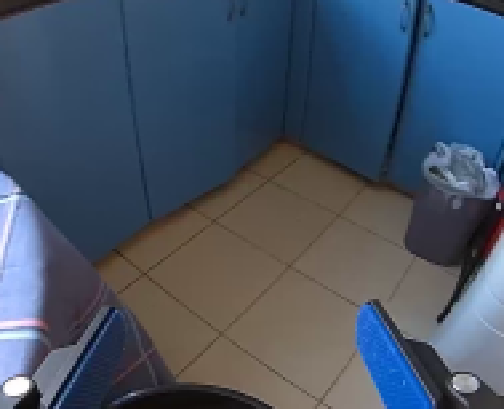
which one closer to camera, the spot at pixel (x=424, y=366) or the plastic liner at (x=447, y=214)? spot at pixel (x=424, y=366)
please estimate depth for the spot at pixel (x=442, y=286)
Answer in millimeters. 1039
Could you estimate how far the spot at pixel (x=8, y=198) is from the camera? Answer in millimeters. 354
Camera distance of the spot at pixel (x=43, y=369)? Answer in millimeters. 77
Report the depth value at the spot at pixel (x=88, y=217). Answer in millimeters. 941
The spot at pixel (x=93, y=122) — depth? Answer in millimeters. 830
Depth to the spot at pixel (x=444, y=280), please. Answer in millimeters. 1055
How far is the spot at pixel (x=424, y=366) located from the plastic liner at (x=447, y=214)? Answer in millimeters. 1040
